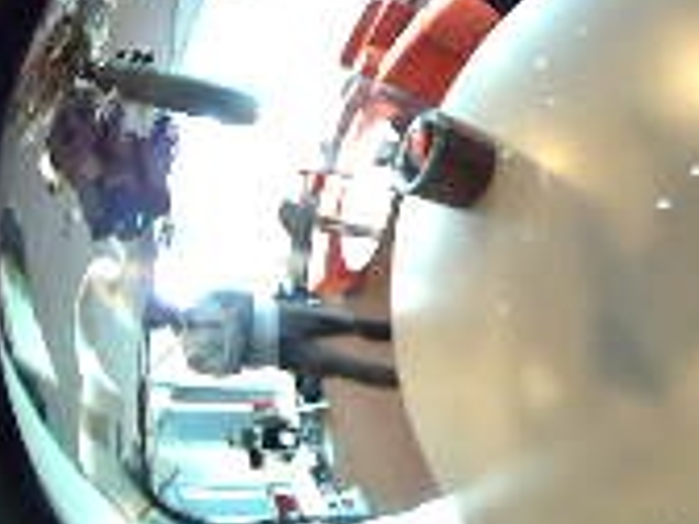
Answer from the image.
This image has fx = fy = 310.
the spot at [418, 289] distance from lens	54 centimeters
the spot at [484, 409] range from camera	35 centimeters
farther from viewpoint the spot at [567, 97] vs the spot at [684, 405]	the spot at [567, 97]
depth margin the spot at [326, 205] over the spot at [609, 147]	293 centimeters
the spot at [389, 488] z-depth	264 centimeters
